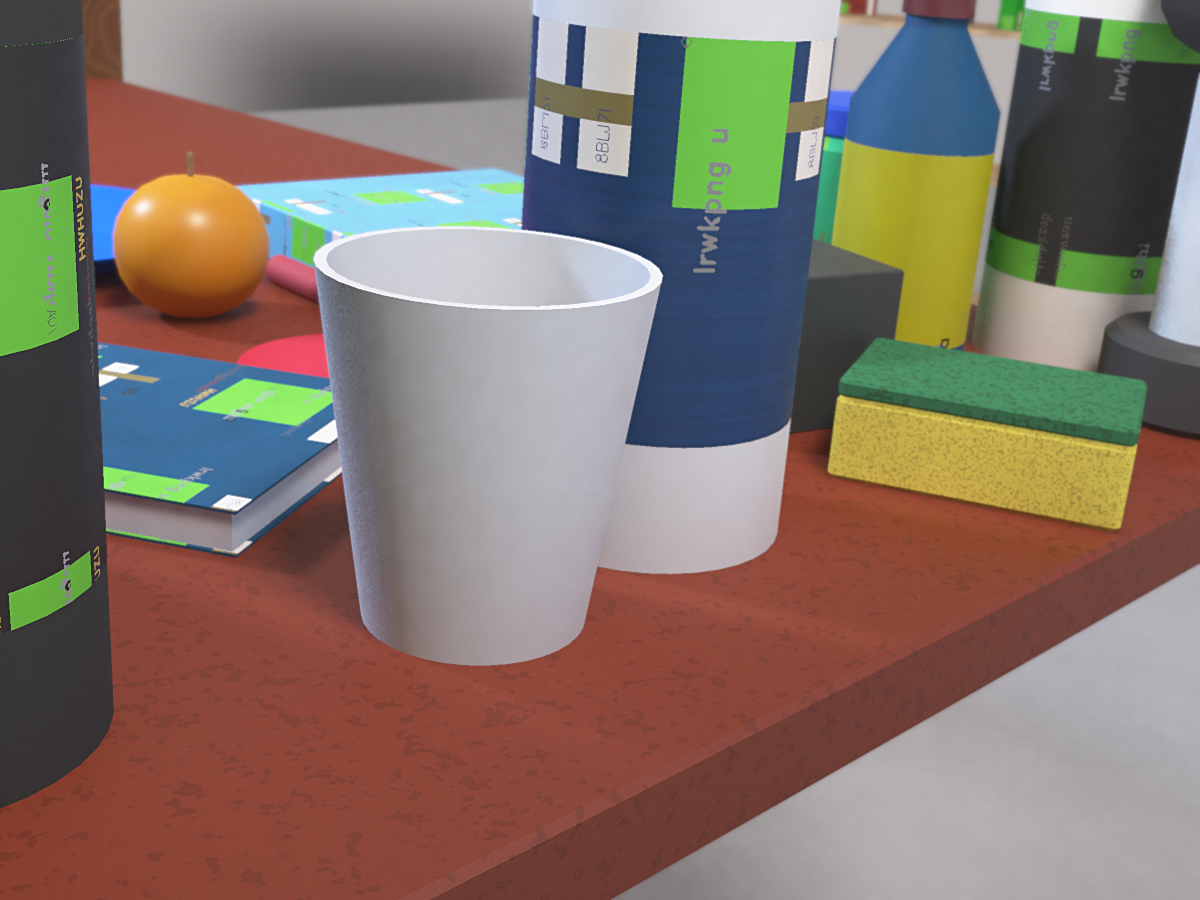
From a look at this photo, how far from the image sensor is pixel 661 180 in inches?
16.20

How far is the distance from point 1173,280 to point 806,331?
16.4 cm

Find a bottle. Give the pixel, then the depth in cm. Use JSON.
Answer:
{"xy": [922, 168], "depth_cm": 62.2}

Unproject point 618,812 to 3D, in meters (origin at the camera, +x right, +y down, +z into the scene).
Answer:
(0.004, 0.081, 0.340)

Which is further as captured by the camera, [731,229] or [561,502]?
[731,229]

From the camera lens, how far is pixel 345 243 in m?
0.397

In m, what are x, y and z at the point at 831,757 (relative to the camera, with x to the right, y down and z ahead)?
(0.062, 0.082, 0.403)

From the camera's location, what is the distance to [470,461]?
1.189ft

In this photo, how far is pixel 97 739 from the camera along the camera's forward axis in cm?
34.1

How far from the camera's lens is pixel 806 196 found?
1.424ft

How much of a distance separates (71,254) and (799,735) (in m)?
0.211

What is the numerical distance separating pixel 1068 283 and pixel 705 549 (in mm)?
296

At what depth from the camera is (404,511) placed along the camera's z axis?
1.225ft

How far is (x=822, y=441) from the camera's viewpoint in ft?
1.887

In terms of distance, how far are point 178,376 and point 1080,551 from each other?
319 mm

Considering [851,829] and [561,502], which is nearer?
[561,502]

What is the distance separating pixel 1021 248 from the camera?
67.9 centimetres

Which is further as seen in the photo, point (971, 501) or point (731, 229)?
point (971, 501)
